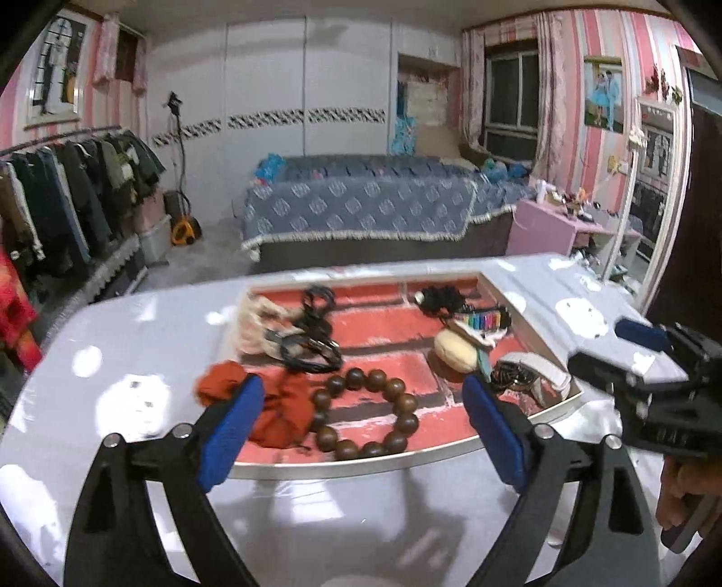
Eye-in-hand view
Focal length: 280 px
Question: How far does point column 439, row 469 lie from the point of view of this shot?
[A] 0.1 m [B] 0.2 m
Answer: [B] 0.2 m

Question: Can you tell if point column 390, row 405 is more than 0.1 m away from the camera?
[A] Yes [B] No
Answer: [A] Yes

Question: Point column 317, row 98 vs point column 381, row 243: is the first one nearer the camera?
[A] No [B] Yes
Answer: [A] No

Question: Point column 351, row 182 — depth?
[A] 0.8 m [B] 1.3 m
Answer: [B] 1.3 m

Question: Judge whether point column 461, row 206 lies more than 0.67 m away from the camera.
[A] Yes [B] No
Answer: [A] Yes

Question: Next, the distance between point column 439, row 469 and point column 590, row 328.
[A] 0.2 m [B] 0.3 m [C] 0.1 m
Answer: [B] 0.3 m

